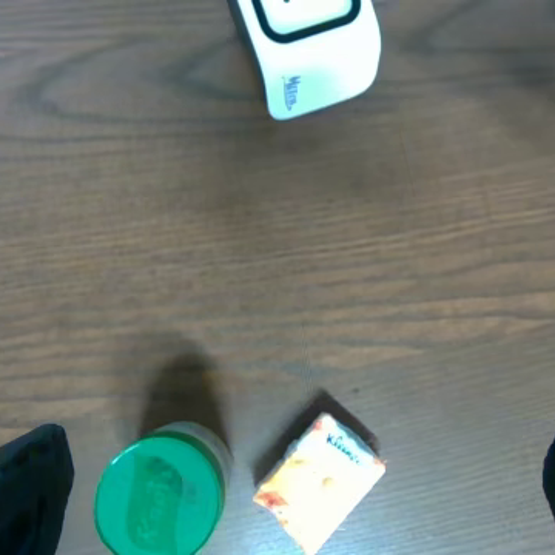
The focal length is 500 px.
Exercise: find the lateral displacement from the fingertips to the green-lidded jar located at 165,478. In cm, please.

7.2 centimetres to the left to line up with the green-lidded jar located at 165,478.

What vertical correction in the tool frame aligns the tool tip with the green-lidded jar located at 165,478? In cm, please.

The TCP, moving up or down in the gripper frame to center on the green-lidded jar located at 165,478, needs to go 13.5 centimetres down.

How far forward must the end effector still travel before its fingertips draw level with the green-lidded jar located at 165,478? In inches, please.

Estimated 4.5 inches.

